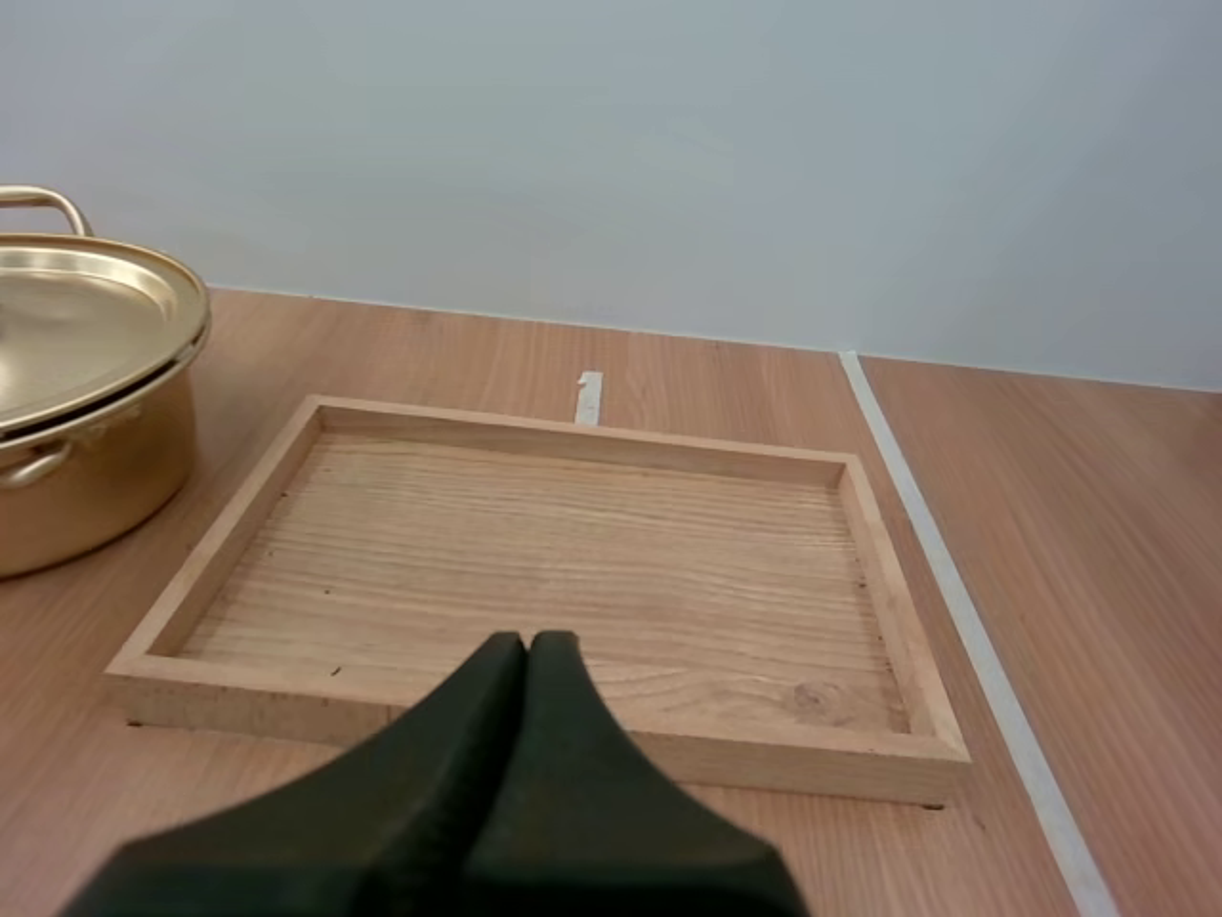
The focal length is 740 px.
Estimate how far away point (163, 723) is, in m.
0.230
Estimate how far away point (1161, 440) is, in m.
0.435
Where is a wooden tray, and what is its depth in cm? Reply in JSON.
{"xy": [722, 574], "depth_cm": 29.8}
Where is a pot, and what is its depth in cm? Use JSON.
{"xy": [104, 319], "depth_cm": 28.9}
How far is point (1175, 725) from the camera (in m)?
0.270
